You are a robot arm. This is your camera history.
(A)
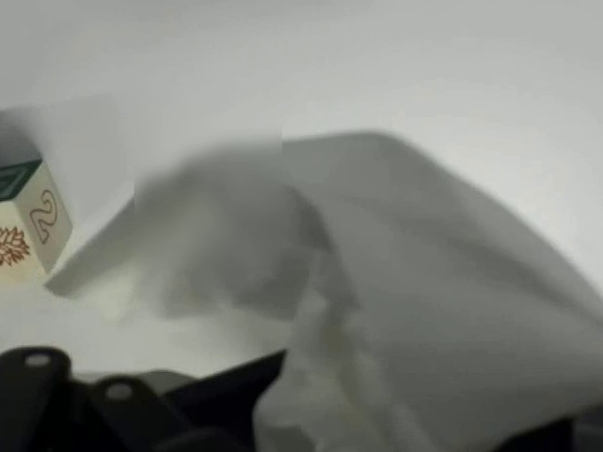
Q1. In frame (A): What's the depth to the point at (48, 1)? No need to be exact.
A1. 22 centimeters

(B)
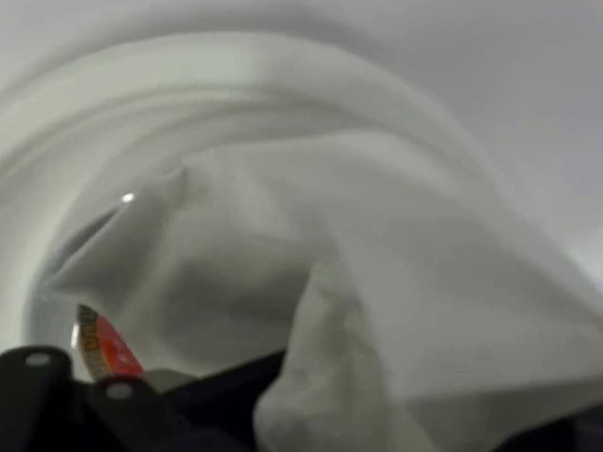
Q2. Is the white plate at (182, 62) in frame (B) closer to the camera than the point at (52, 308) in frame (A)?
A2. yep

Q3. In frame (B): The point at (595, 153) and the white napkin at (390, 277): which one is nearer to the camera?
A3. the white napkin at (390, 277)

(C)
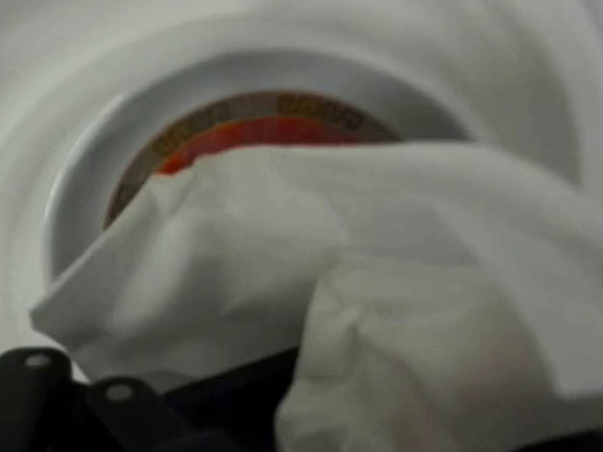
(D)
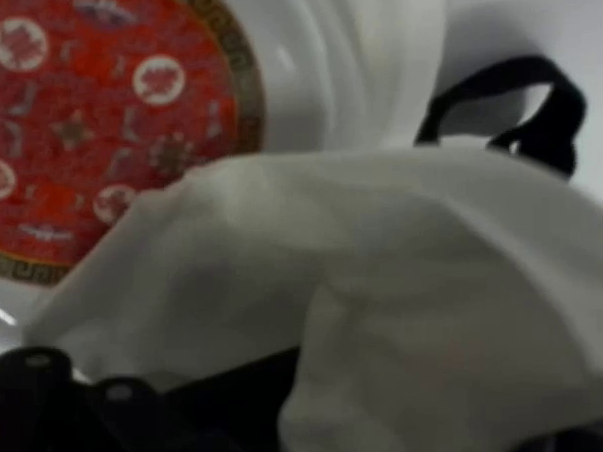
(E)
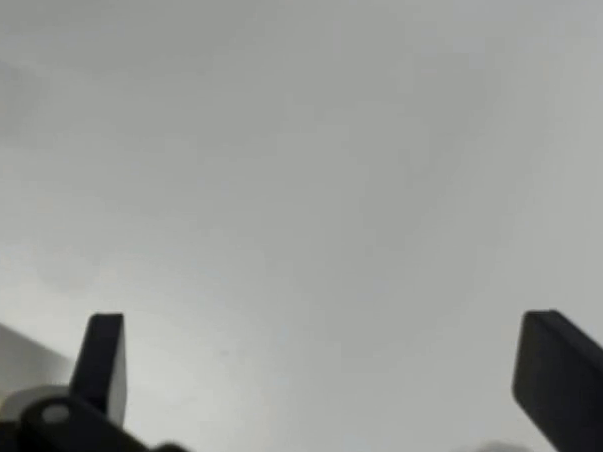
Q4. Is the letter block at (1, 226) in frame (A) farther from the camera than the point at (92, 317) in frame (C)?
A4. yep

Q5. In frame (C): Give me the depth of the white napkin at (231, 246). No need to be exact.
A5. 14 centimeters

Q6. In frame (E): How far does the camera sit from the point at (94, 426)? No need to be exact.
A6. 10 centimeters

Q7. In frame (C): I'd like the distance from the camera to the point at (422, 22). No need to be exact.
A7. 14 centimeters

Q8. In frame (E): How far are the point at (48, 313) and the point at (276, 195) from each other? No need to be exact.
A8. 13 centimeters

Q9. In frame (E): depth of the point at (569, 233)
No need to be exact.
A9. 36 centimeters

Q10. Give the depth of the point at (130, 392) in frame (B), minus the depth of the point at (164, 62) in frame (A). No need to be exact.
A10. -12 centimeters

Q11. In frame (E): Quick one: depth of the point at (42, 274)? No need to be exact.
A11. 35 centimeters

